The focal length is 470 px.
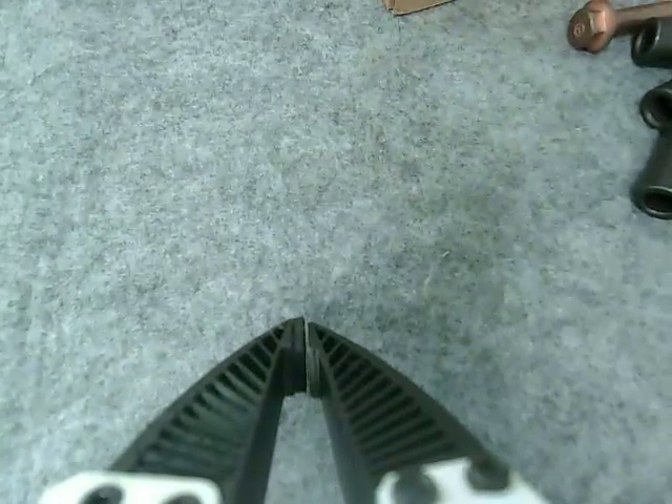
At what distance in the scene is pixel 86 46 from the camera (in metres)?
0.207

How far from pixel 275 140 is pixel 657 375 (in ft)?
0.532

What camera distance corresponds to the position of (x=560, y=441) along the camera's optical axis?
153 mm

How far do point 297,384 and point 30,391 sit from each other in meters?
0.102

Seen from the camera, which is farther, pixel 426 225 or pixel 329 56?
pixel 329 56

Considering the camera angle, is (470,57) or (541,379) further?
(470,57)

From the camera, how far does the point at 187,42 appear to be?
8.22 inches

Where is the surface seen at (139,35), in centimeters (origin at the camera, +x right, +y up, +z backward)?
(-8.6, 9.6, -21.0)

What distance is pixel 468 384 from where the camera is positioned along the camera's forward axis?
0.523ft

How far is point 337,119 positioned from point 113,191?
9.3 centimetres

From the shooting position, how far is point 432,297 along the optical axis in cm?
16.9

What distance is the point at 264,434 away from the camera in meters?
0.092

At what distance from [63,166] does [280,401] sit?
14.0cm

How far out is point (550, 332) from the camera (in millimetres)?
165

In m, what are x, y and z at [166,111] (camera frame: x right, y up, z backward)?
(-0.069, 0.058, -0.196)

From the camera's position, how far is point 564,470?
15.0 centimetres

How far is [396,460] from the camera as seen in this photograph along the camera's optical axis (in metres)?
0.077

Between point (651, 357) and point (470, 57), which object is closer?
point (651, 357)

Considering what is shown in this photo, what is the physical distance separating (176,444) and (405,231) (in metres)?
0.118

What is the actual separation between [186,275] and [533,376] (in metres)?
0.126

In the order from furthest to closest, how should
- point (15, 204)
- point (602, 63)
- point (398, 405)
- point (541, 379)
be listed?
1. point (602, 63)
2. point (15, 204)
3. point (541, 379)
4. point (398, 405)

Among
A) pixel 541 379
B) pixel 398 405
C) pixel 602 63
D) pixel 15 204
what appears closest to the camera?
pixel 398 405

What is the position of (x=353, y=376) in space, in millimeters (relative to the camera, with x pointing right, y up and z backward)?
(4, -26, -100)
